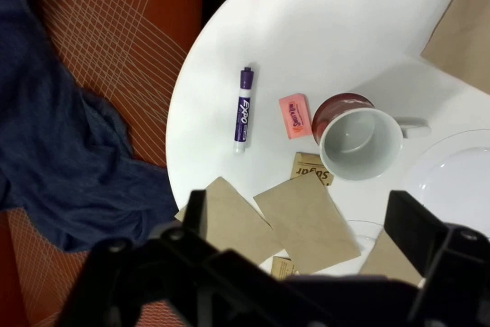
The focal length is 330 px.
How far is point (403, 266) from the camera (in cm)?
53.8
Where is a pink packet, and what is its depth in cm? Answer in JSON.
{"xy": [295, 115], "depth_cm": 46.2}
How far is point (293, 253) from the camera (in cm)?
55.2
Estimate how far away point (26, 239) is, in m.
0.899
